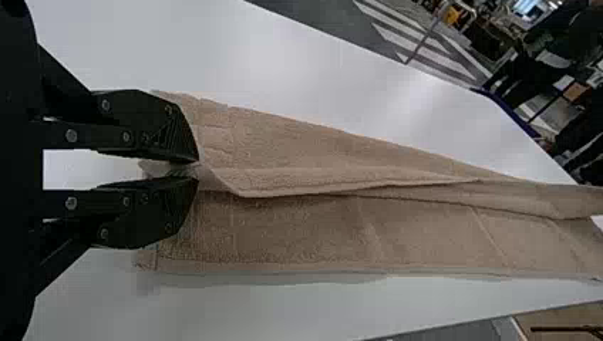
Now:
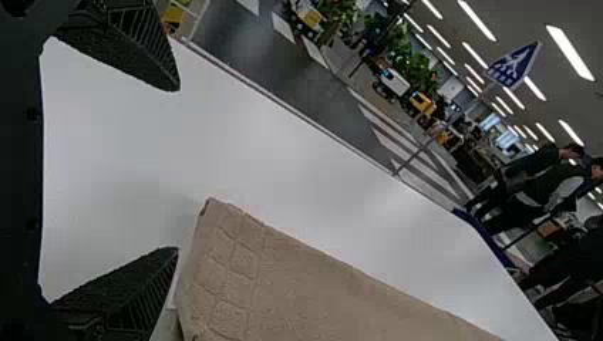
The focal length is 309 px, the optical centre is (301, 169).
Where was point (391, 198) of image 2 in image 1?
[393, 78]
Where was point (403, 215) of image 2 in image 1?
[408, 94]
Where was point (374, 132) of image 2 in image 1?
[375, 28]
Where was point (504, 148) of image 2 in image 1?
[524, 13]
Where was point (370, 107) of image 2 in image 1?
[367, 0]
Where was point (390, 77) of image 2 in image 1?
out of view
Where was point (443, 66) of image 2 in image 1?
out of view
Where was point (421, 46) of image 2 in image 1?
out of view
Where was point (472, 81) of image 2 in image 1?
out of view
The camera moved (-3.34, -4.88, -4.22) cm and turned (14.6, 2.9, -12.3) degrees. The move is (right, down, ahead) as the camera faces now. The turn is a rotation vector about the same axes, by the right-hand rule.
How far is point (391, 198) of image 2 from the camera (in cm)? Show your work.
Same point in image 1: (393, 78)
Lens distortion: small
Without the rotation = (393, 78) rotated by (-14.6, -2.9, 12.3) degrees = (382, 178)
Disparity in y = 178 - 198 = -20 px
Pixels from centre = 178 - 169 = 9 px
Depth = (focal length * move down - pixels from centre * move ahead) / disparity = (309 * (-4.88) - 9 * (-4.22)) / (-20) = (-1507.92 - (-37.98)) / (-20) = -1469.94 / (-20) = 73.5 cm
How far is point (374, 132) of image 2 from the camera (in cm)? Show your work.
Same point in image 1: (375, 28)
Lens distortion: small
Without the rotation = (375, 28) rotated by (-14.6, -2.9, 12.3) degrees = (372, 131)
Disparity in x = 372 - 374 = -2 px, too small to triangulate
Depth ≈ 513.4 cm
